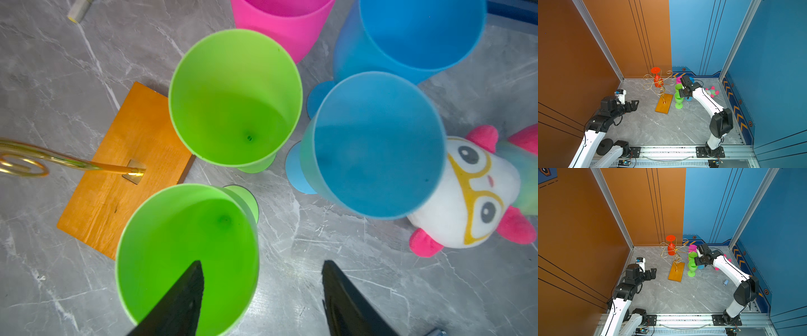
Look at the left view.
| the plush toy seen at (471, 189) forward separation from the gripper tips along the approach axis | 10 centimeters |
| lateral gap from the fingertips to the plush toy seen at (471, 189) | right: 22 centimeters |
